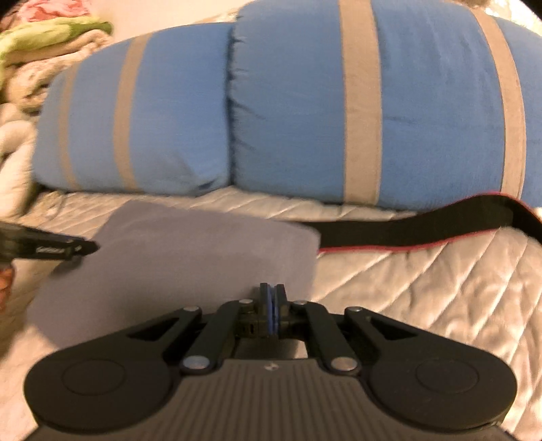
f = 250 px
dist the surface at (300, 72) to the surface at (404, 238)? Around 23.2 cm.
dist the surface at (380, 141) to the surface at (201, 214)? Around 21.7 cm.
dist the surface at (293, 150) to the surface at (145, 402)? Around 30.6 cm.
Tell me the distance from the camera to the surface at (404, 238). Around 24.2 cm.
